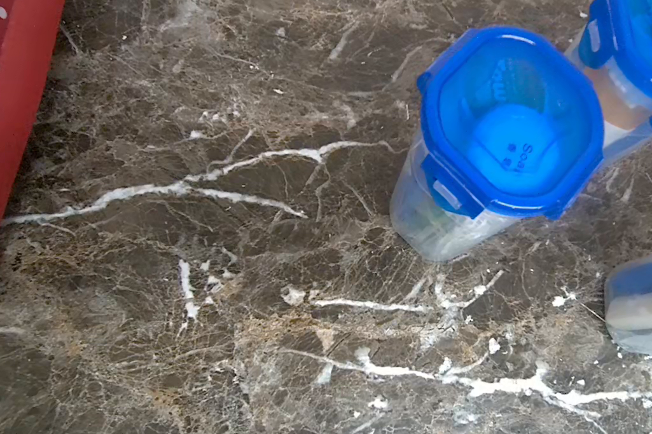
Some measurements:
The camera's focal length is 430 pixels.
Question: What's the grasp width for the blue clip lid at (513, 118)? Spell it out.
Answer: three inches

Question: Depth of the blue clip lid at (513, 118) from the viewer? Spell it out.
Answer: seven inches

